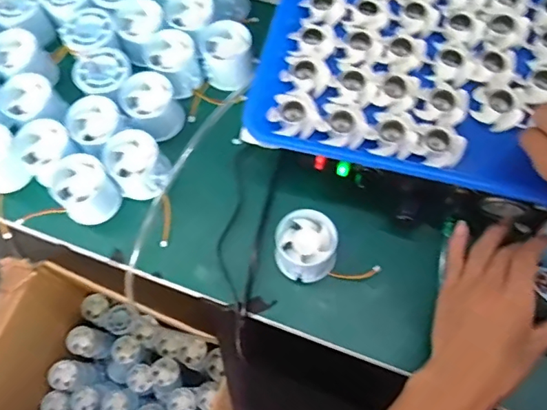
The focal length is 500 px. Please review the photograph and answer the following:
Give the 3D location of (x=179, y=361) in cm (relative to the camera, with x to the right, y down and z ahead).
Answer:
(-17.5, 28.9, 93.3)

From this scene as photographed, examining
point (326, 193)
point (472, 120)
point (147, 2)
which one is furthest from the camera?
point (147, 2)

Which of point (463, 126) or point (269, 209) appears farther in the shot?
point (269, 209)

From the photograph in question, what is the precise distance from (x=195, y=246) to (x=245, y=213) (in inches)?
2.31

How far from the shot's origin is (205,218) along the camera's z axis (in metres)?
0.503

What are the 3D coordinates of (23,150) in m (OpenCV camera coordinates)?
(-0.246, -0.054, 0.487)

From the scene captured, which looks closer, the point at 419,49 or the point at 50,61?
the point at 419,49

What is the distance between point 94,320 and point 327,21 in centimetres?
75.5

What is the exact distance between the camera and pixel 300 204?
0.500 m

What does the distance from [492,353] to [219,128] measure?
1.084 feet

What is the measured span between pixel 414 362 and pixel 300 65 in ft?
0.938

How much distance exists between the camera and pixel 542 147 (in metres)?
0.382

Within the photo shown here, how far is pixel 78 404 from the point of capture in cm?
97.7

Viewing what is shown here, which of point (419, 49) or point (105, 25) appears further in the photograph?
point (105, 25)

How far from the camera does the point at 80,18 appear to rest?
1.764ft

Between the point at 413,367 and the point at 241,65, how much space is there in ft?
1.114

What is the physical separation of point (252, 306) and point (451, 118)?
0.803ft

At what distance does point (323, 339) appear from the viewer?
0.462 m

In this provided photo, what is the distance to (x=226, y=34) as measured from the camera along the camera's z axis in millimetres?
534

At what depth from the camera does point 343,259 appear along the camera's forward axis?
47.8cm

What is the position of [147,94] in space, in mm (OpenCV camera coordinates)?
(-130, -113, 511)

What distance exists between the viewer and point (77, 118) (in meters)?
0.503

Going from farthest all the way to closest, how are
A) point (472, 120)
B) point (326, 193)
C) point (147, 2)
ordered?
point (147, 2) > point (326, 193) > point (472, 120)
